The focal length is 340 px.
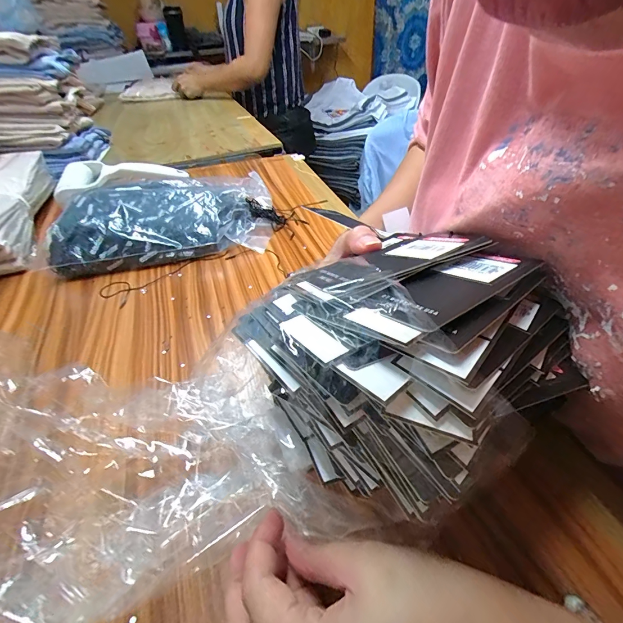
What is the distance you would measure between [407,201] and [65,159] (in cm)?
57.5

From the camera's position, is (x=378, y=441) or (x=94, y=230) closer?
(x=378, y=441)

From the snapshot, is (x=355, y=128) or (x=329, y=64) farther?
(x=329, y=64)

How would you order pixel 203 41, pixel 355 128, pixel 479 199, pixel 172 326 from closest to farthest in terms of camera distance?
pixel 479 199
pixel 172 326
pixel 355 128
pixel 203 41

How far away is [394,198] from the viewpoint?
351mm

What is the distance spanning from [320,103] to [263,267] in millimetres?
1715

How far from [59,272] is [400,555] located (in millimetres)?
433

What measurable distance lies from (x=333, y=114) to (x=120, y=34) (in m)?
1.066

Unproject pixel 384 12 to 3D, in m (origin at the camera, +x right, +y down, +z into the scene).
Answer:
(0.440, -1.808, 2.074)

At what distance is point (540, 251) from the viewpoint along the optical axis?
19.3cm

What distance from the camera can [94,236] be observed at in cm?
38.5

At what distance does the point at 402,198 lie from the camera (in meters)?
0.349

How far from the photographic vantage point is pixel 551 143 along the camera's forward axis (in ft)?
0.544

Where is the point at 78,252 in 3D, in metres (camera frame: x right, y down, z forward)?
(-0.261, -0.067, 0.385)

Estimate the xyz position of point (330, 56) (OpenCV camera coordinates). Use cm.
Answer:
(11.7, -153.9, 207.0)

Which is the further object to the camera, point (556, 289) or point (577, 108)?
point (556, 289)

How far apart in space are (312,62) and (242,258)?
2.137 metres

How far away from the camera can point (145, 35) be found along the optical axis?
65.13 inches

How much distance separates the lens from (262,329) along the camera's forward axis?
0.579 ft

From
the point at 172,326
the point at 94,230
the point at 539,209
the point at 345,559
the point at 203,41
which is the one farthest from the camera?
the point at 203,41

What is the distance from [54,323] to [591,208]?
1.407 ft

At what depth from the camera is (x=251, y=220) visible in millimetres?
448

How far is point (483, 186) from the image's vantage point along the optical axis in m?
0.208
